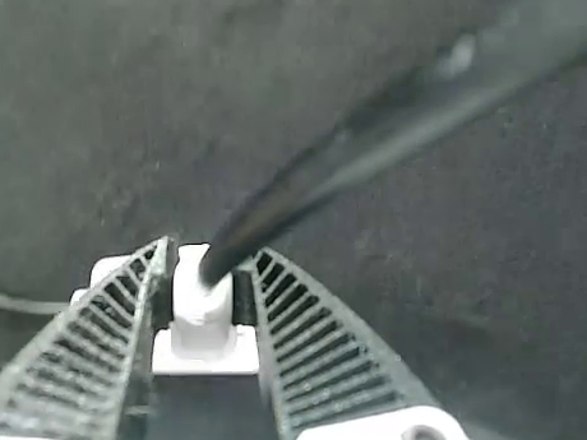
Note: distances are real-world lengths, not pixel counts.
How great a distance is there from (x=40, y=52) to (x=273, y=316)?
0.490 feet

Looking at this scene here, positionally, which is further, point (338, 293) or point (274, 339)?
point (338, 293)

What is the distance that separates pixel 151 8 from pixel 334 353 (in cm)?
15.6

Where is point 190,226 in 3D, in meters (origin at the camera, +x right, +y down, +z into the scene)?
(-0.032, 0.002, 0.179)

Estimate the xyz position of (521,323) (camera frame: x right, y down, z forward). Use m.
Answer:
(0.062, 0.028, 0.167)

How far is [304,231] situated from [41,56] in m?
0.116

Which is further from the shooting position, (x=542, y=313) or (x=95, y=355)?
(x=542, y=313)

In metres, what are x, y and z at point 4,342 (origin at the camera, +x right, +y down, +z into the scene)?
(-0.087, 0.037, 0.172)

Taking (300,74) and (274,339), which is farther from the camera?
(300,74)

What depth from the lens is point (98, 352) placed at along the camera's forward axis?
9.4 centimetres

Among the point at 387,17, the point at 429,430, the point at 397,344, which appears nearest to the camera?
the point at 429,430

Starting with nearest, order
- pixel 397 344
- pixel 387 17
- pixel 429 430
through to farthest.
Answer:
pixel 429 430 < pixel 397 344 < pixel 387 17

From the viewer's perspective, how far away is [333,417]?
8.6 cm

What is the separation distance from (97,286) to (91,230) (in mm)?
78

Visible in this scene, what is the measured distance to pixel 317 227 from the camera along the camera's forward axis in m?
0.177

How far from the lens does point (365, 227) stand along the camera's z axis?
0.578 ft

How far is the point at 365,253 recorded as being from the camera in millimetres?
174

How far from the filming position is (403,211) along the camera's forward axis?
17.7 cm

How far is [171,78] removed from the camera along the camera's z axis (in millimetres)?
194

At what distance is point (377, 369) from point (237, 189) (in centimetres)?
9.9

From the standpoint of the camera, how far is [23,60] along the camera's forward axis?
20.0 centimetres

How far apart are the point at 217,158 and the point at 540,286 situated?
10.1 centimetres

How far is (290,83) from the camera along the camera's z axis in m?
0.191
